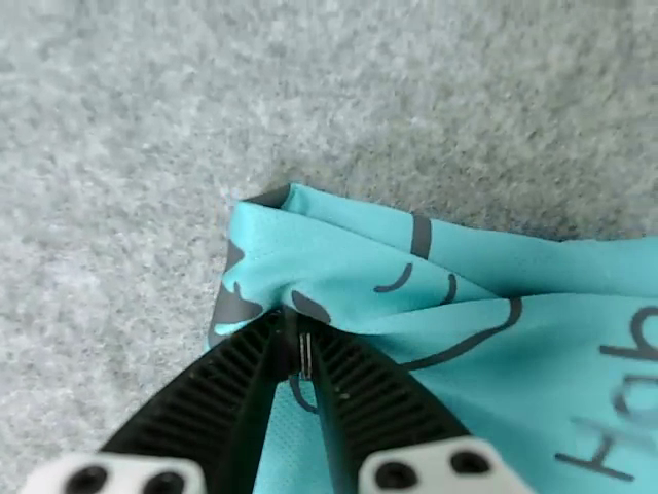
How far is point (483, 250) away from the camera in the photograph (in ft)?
0.373

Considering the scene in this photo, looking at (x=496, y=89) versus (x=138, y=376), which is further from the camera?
(x=138, y=376)

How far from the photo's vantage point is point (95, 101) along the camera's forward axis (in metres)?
0.107

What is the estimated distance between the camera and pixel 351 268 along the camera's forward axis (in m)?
0.114

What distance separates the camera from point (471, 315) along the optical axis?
4.53 inches

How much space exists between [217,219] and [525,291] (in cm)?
7.9

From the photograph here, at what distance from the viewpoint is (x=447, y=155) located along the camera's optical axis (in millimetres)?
113

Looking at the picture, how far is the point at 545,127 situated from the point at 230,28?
0.076 meters

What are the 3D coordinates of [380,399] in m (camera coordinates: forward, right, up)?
(0.094, 0.013, -0.031)

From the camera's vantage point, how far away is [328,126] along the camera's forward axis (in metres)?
0.110

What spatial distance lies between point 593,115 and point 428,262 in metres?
0.052

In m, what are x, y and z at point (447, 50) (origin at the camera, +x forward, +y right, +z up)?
(0.105, 0.029, 0.043)

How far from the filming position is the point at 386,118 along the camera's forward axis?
4.32 inches

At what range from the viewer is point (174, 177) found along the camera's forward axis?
11.4 centimetres

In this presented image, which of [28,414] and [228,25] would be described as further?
[28,414]

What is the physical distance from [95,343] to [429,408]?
0.303 ft

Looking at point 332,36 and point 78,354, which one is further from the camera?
point 78,354

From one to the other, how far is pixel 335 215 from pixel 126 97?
55mm

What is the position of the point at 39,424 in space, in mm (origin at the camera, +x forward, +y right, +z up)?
(140, -83, -54)

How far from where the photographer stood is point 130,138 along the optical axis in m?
0.110

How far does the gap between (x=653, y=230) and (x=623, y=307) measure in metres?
0.025
